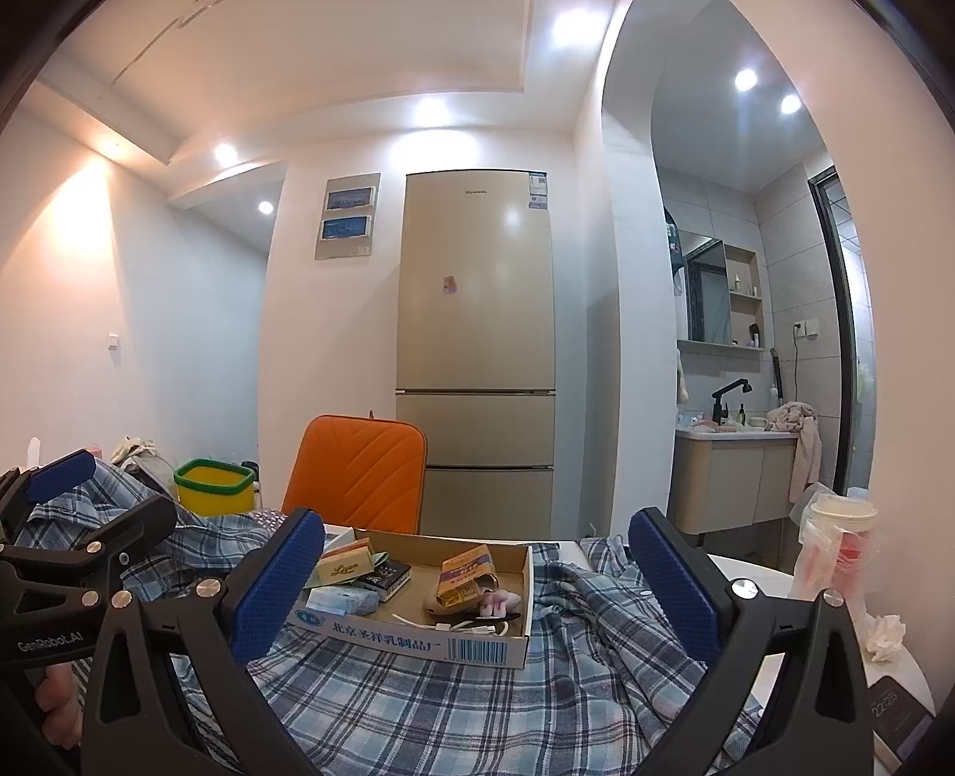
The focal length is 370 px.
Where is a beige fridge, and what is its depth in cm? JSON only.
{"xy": [476, 281], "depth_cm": 115.7}
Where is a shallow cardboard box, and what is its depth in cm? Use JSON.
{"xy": [379, 631], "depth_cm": 26.2}
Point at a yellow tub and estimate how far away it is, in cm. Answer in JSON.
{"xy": [210, 489], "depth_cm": 43.0}
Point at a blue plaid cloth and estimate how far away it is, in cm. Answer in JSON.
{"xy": [608, 674], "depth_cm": 22.3}
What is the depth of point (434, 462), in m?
1.173
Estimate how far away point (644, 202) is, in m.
1.196
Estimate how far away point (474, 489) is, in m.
1.169
